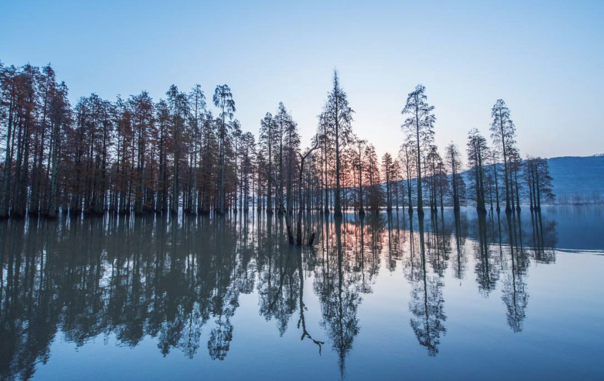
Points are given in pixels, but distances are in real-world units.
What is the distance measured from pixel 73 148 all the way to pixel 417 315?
115 ft

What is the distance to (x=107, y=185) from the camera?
29.4 meters

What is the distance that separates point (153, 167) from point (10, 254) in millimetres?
24986

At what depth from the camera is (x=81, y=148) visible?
29797mm

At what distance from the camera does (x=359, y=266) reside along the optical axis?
24.6 ft

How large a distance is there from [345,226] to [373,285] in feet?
47.9

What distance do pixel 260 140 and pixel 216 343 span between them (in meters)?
37.9

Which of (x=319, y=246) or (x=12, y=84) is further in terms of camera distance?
(x=12, y=84)

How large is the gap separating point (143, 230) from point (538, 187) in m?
57.2

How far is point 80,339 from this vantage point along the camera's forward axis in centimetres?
354

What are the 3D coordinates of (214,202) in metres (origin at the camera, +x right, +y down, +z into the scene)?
(-15.02, 2.13, 46.38)

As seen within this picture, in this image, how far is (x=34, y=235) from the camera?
13.1m

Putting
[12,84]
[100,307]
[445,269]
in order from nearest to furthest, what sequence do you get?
[100,307], [445,269], [12,84]

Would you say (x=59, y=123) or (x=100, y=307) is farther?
(x=59, y=123)

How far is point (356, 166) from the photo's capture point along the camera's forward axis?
4428 centimetres

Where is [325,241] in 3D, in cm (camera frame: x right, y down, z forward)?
(109, 235, 1252)

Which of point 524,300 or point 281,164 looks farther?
point 281,164

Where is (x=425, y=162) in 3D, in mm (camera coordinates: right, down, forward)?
(22067, -4923, 47969)

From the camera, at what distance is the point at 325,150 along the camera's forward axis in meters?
34.2

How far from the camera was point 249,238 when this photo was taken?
13383 millimetres

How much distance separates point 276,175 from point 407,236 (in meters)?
29.9

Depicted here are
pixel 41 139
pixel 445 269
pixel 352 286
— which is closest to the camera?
pixel 352 286

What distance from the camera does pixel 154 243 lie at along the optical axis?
36.8 ft
